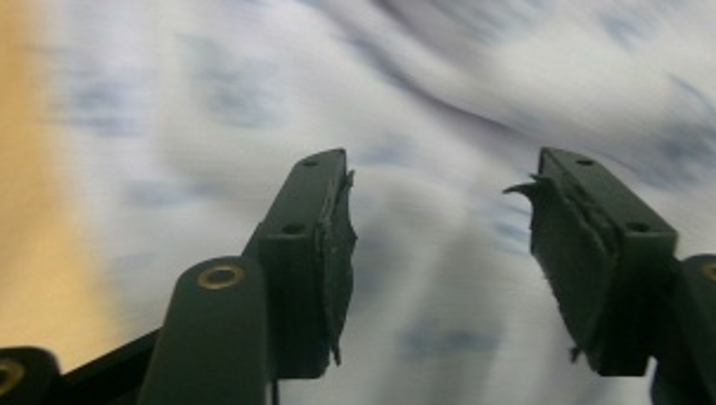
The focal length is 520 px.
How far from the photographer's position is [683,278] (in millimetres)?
67

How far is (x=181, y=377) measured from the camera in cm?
5.8

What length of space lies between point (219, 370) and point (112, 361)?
0.020m

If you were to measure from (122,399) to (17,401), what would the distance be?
0.013m

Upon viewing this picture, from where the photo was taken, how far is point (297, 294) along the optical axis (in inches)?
3.12

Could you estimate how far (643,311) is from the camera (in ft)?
0.245

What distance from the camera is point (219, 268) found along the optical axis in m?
0.077

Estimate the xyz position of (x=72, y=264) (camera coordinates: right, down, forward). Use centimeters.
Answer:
(-8.1, 1.8, 15.4)

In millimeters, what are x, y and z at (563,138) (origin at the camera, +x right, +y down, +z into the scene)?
(73, -23, 177)

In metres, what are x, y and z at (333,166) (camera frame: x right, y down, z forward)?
(-0.005, -0.007, 0.102)

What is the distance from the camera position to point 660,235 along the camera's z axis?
0.071 metres

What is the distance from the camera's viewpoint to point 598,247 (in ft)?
0.255

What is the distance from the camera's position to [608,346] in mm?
77

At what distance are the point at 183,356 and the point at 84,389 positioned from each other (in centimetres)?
1.7

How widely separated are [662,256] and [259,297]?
5.8 centimetres

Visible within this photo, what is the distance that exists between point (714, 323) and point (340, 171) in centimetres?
6.7

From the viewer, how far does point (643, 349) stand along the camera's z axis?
0.251ft
